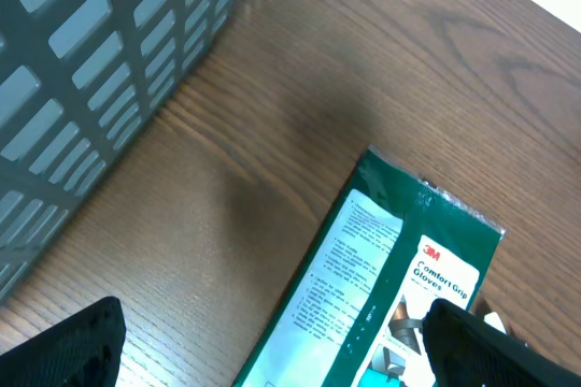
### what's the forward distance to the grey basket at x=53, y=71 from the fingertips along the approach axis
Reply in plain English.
The grey basket at x=53, y=71 is 0.052 metres ahead.

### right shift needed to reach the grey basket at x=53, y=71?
No

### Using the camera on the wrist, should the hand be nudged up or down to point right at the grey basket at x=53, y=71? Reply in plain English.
Move up in the image.

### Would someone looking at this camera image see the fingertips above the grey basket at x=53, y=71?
No.

